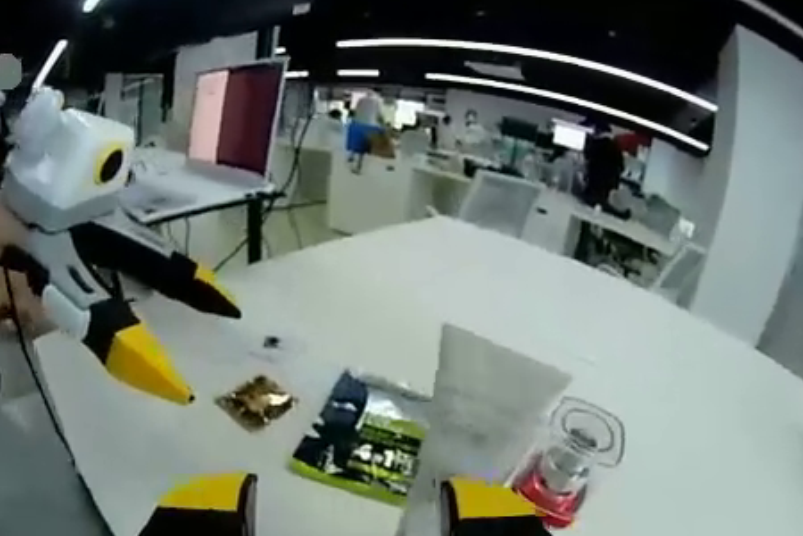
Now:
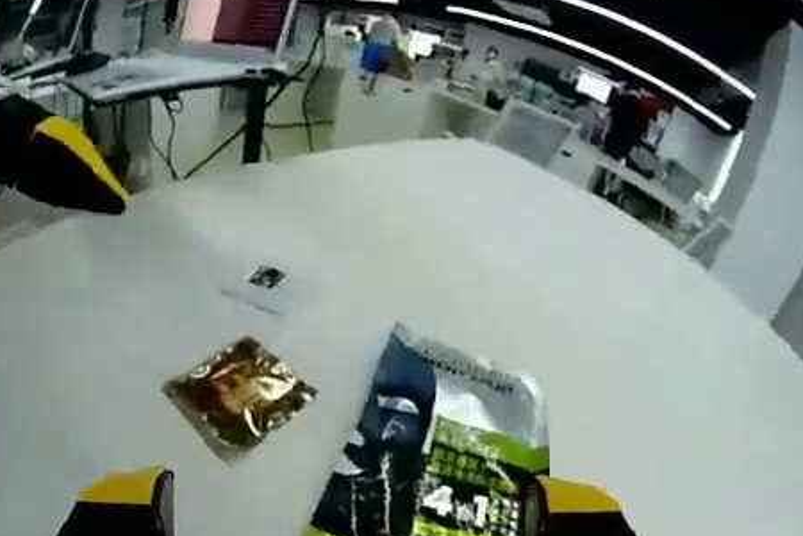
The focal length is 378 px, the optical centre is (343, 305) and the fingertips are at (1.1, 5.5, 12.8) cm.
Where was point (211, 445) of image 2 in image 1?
[242, 426]
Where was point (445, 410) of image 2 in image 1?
[372, 408]
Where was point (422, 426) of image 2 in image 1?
[357, 416]
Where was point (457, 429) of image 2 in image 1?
[378, 418]
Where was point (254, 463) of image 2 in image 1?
[265, 433]
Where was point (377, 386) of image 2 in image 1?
[333, 397]
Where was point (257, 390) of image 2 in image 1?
[267, 400]
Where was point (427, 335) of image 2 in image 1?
[366, 371]
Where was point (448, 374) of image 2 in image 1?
[377, 390]
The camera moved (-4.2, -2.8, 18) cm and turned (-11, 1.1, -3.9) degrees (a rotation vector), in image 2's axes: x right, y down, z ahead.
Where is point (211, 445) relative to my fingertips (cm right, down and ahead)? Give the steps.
In image 1: (242, 426)
Lens distortion: large, but it has little effect on this depth
With the camera's turn undone = (242, 426) rotated by (11, -1.1, 3.9) degrees = (233, 343)
Disparity in y = 343 - 445 = -102 px
Pixels from centre = 343 - 305 = 38 px
Depth = (focal length * move down - pixels from centre * move ahead) / disparity = (378 * (-2.8) - 38 * 18) / (-102) = (-1058.4 - 684) / (-102) = -1742.4 / (-102) = 17.1 cm
Right of the camera ~ -6.6 cm
Down from the camera ~ 7.0 cm
Offset = (right, down, depth) - fingertips = (-6.6, 7.0, 17.1) - (1.1, 5.5, 12.8) = (-7.7, 1.5, 4.3) cm
Would the fingertips close on that exact spot? no
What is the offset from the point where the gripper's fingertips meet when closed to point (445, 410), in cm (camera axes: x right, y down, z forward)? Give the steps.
In image 1: (372, 408)
Lens distortion: small
With the camera's turn undone = (372, 408) rotated by (11, -1.1, 3.9) degrees = (359, 334)
Disparity in x = 359 - 445 = -86 px
Pixels from centre = 359 - 343 = 16 px
Depth = (focal length * move right - pixels from centre * move ahead) / disparity = (378 * (-4.2) - 16 * 18) / (-86) = (-1587.6 - 288) / (-86) = -1875.6 / (-86) = 21.8 cm
Right of the camera ~ 6.2 cm
Down from the camera ~ 6.4 cm
Offset = (right, down, depth) - fingertips = (6.2, 6.4, 21.8) - (1.1, 5.5, 12.8) = (5.1, 0.9, 9.0) cm
Would the fingertips close on that exact spot? no
